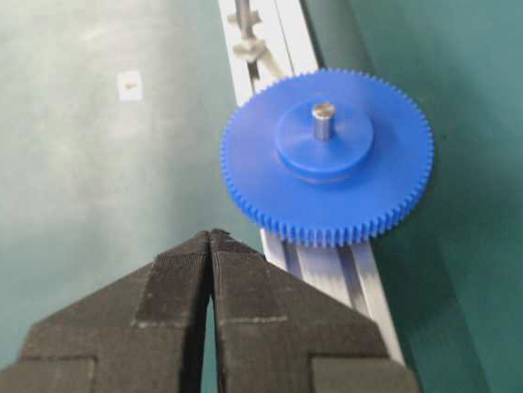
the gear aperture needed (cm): 11.6
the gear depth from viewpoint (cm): 32.4
